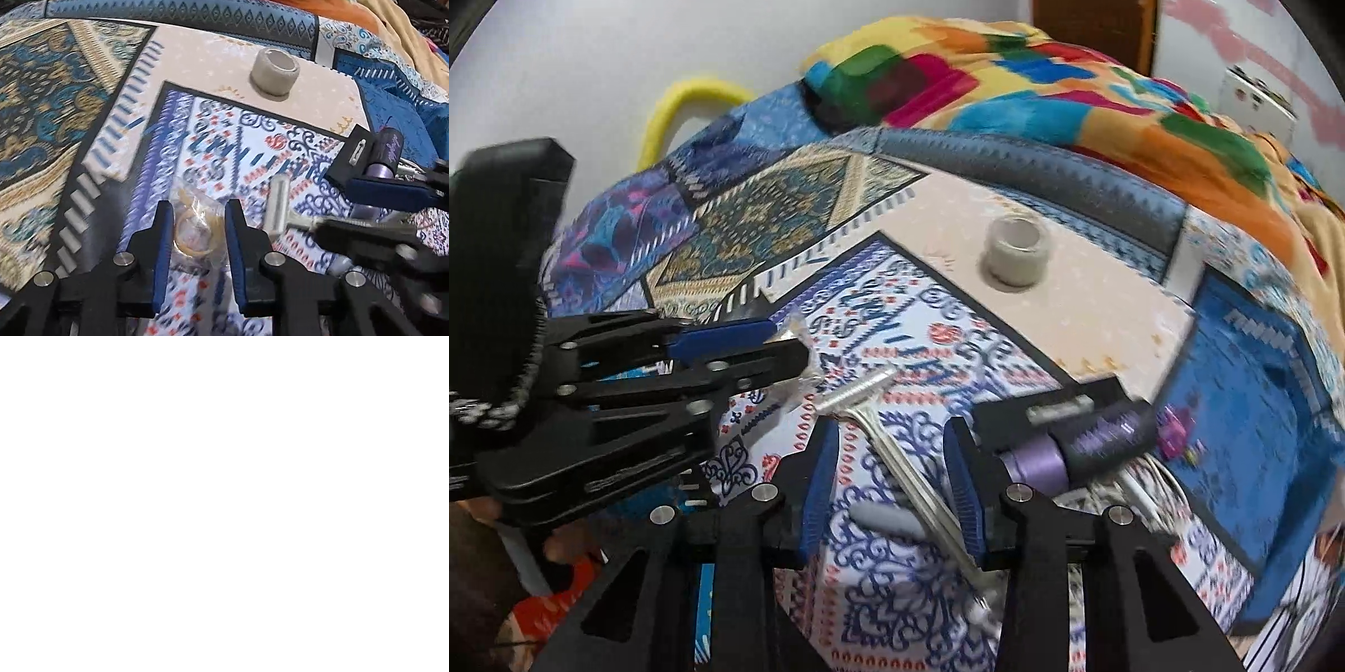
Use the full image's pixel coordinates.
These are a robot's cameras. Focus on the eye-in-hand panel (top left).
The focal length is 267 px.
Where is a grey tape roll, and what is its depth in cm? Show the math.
Location: (275, 72)
Edge pixels: (252, 65), (295, 81)
Size in the image = sqrt((295 - 252)**2 + (81 - 65)**2) = 46 px
True size ~ 3.6 cm
Depth = focal length * true size / size in the image = 267 * 3.6 / 46 = 20.9 cm
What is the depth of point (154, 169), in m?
0.15
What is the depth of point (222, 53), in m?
0.23
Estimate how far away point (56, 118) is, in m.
0.15
